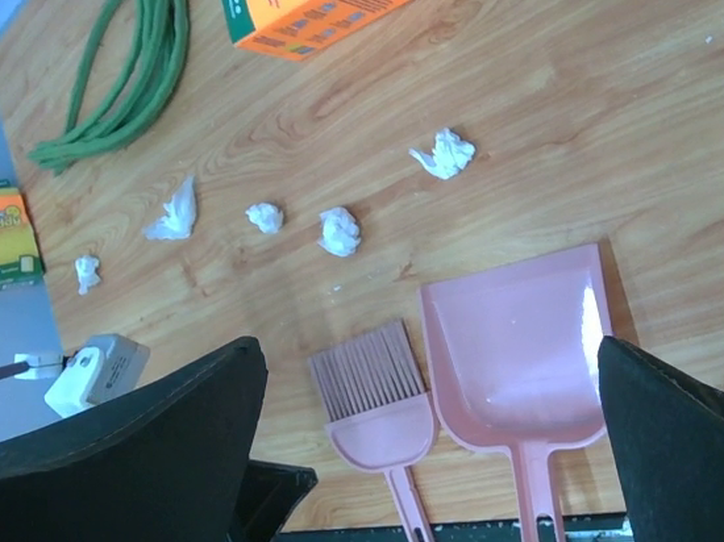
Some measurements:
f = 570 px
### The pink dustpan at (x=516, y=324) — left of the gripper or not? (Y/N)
N.

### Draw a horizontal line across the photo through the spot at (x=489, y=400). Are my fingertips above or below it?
Above.

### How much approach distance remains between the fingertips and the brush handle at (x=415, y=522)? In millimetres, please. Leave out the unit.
60

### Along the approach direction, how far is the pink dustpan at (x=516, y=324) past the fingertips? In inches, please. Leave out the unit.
5.9

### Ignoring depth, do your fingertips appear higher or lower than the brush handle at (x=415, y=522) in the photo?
Higher.

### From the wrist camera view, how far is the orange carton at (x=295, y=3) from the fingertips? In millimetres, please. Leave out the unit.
327

